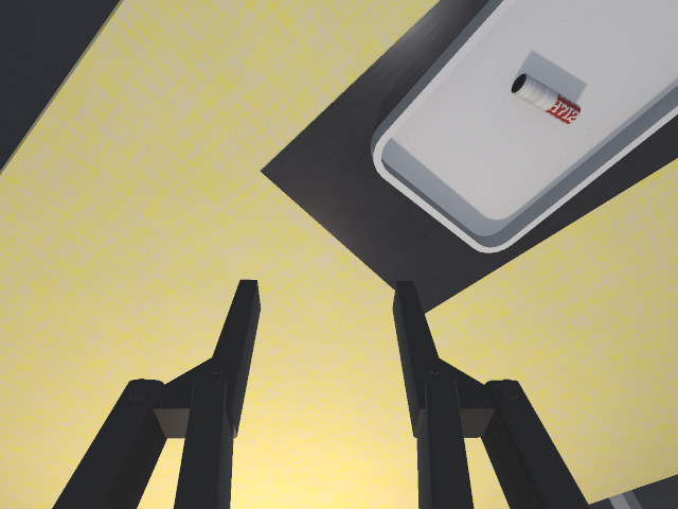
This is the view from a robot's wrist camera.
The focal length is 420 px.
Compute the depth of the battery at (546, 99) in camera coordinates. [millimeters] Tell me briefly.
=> In camera coordinates, the battery at (546, 99) has a depth of 287 millimeters.
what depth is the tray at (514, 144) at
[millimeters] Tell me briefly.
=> The depth of the tray at (514, 144) is 321 millimeters.
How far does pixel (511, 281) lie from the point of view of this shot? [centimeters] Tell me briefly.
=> Along the camera's viewing axis, pixel (511, 281) is 40.9 centimeters out.
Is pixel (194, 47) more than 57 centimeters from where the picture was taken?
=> No
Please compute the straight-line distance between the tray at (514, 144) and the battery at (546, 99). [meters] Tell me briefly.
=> Straight-line distance, the tray at (514, 144) to the battery at (546, 99): 0.041 meters.
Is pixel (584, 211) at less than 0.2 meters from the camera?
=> No
